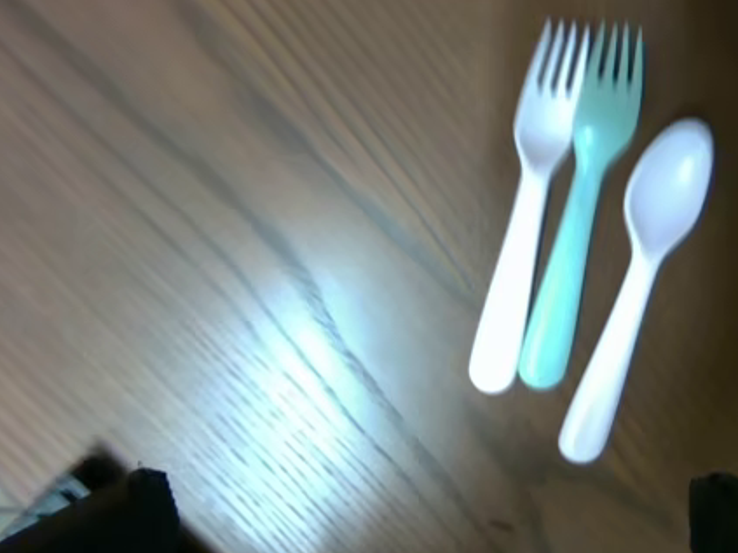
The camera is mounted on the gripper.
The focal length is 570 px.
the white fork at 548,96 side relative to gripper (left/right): right
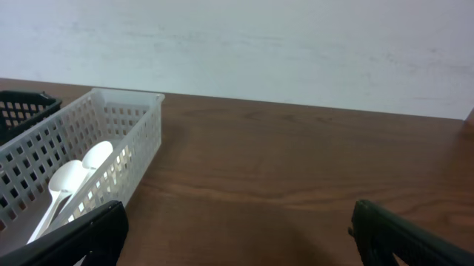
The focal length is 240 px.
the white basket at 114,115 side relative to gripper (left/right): left
